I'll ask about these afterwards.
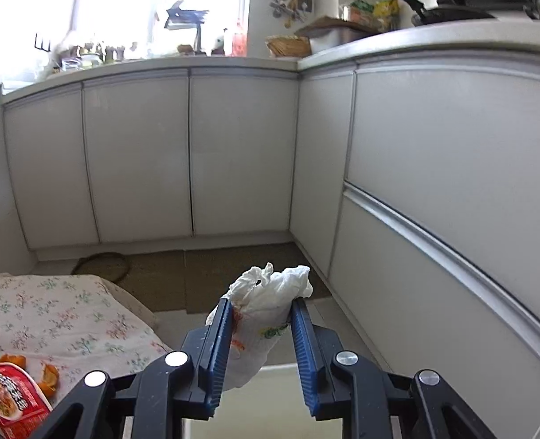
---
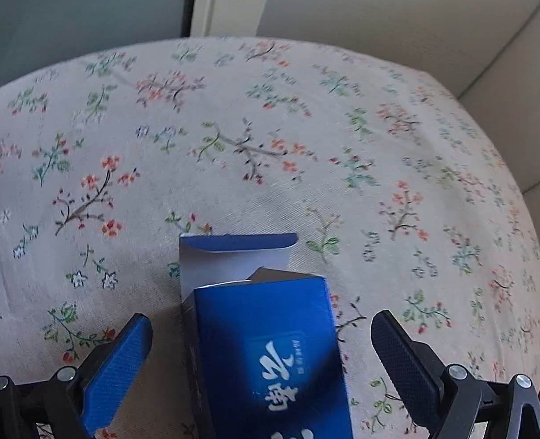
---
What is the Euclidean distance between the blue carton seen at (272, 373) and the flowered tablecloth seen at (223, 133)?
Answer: 15.1 cm.
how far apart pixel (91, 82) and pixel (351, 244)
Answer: 24.1 cm.
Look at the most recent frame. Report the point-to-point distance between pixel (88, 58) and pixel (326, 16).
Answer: 39.2 cm.
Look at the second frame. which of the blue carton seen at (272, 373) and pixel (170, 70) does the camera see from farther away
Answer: Pixel (170, 70).
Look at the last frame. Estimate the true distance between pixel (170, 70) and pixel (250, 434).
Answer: 25.1 cm.
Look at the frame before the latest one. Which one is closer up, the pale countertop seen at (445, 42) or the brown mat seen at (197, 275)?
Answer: The pale countertop.
